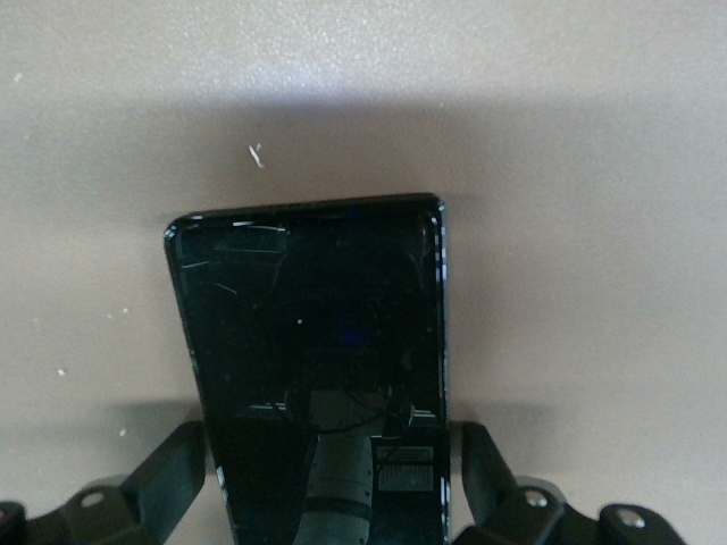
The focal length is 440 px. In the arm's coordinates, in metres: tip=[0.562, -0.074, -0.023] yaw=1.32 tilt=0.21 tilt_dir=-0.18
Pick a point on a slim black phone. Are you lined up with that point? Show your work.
Slim black phone: at (319, 353)
Spot straight below the gripper: (337, 434)
Error right in the image: about -0.002 m
Error up in the image: about 0.051 m
Image right, in the arm's axes = (cos(yaw), sin(yaw)) = (cos(1.32), sin(1.32)) = (0.248, 0.969)
Image up, in the arm's axes = (-sin(yaw), cos(yaw)) = (-0.969, 0.248)
Move = error right * image right + error up * image up = -0.002 * (0.248, 0.969) + 0.051 * (-0.969, 0.248) = (-0.050, 0.011) m
Goal = tip + move = (0.562, -0.074) + (-0.050, 0.011) = (0.512, -0.063) m
Length of the move = sqrt((-0.050)^2 + 0.011^2) = 0.051 m
Lined up (within 0.02 m)? 0.051 >= 0.02, so no
